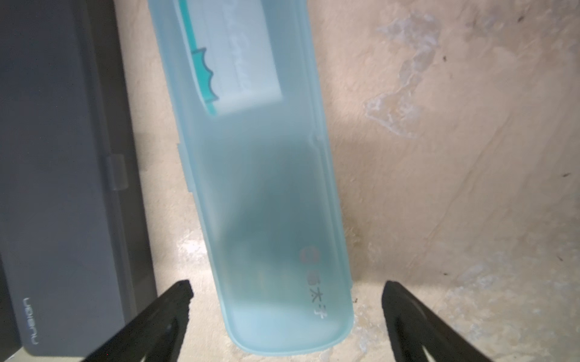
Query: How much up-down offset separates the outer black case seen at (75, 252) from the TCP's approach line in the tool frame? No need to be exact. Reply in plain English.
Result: Roughly 5 millimeters up.
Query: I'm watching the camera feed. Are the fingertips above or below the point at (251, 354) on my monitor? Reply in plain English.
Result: In the photo, the fingertips are above the point at (251, 354).
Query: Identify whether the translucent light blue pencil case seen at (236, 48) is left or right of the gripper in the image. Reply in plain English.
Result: Confirmed: left.
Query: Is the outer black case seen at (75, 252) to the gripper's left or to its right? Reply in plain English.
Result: I'd say left.
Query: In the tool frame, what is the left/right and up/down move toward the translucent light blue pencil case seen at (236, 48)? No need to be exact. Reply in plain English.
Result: It's 25 millimeters left and 97 millimeters up.
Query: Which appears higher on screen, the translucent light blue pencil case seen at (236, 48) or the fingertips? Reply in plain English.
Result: The translucent light blue pencil case seen at (236, 48) is higher in the picture.
